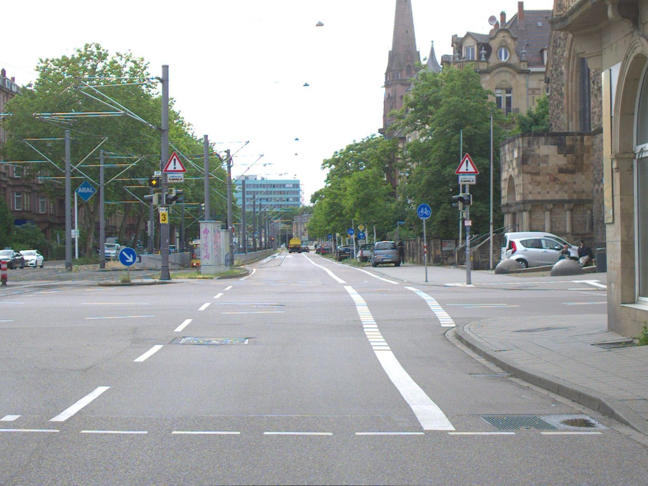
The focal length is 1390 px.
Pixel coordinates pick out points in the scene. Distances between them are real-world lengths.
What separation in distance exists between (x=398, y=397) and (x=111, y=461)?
462 centimetres

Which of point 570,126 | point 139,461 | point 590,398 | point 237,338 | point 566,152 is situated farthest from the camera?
point 570,126

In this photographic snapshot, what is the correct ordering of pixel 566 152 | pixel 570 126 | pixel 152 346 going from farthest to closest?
pixel 570 126 → pixel 566 152 → pixel 152 346

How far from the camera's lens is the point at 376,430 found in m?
11.1

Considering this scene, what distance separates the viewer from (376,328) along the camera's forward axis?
24038 millimetres

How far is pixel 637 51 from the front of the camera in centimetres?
1897

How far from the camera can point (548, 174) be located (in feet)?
231

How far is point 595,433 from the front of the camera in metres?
11.0

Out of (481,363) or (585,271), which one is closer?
(481,363)

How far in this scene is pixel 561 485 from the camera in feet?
28.0

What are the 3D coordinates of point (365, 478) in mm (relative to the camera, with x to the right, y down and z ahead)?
(260, 1475, 8758)

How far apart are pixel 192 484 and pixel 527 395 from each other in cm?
624

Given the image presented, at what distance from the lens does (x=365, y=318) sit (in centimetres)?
2628

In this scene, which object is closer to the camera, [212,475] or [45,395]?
[212,475]

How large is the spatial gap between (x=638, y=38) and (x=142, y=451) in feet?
38.2

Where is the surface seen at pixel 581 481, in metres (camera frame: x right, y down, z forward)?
(1.60, 1.48, 8.67)

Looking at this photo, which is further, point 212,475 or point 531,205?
point 531,205

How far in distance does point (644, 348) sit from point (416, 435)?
24.9ft

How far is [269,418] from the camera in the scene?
461 inches

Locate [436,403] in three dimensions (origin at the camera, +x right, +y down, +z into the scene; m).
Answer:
(1.07, 1.51, 13.13)

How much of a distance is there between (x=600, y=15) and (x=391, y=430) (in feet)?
34.0

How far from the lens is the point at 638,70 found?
62.6ft

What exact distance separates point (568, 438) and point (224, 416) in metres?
2.95
